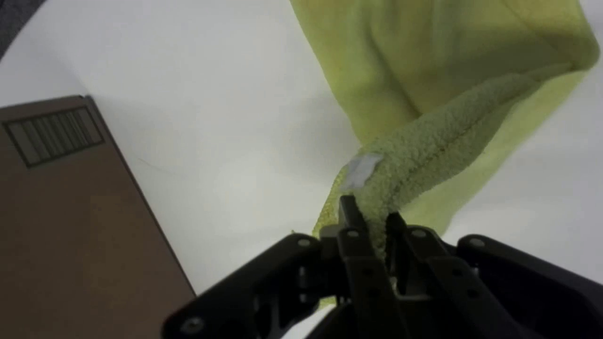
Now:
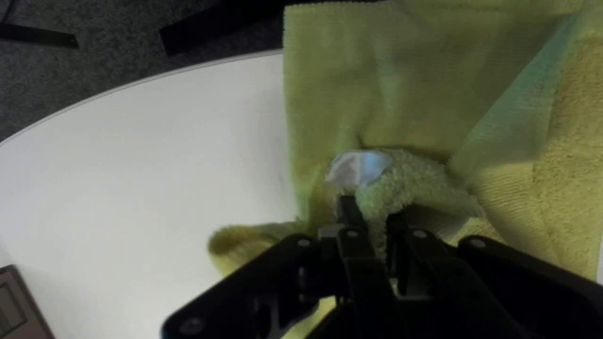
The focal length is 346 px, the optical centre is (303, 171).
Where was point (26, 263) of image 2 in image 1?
[100, 94]
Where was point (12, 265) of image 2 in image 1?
[89, 96]
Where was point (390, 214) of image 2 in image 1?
on the gripper
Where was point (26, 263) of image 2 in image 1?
[101, 94]
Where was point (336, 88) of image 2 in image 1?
out of view
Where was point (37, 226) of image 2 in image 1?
[114, 51]
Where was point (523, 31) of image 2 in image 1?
out of view
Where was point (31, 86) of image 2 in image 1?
hidden
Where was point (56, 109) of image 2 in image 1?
hidden
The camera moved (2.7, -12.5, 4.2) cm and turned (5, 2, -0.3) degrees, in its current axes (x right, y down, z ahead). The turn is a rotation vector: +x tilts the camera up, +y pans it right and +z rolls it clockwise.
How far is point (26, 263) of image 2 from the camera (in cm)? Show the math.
Match in image 1: (100, 94)
Lens distortion: small
With the camera's turn undone = (100, 94) rotated by (-5, -2, 0.3) degrees = (87, 123)
Parallax in y = 123 - 263 = -140 px
Pixels from centre = 123 - 171 = -48 px
Depth = (focal length * move down - pixels from centre * move ahead) / parallax = (346 * (-12.5) - (-48) * 4.2) / (-140) = (-4325 - (-201.6)) / (-140) = -4123.4 / (-140) = 29.5 cm
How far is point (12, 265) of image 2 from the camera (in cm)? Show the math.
Match in image 1: (89, 96)
Lens distortion: small
With the camera's turn undone = (89, 96) rotated by (-5, -2, 0.3) degrees = (76, 125)
Parallax in y = 125 - 265 = -140 px
Pixels from centre = 125 - 171 = -46 px
Depth = (focal length * move down - pixels from centre * move ahead) / parallax = (346 * (-12.5) - (-46) * 4.2) / (-140) = (-4325 - (-193.2)) / (-140) = -4131.8 / (-140) = 29.5 cm
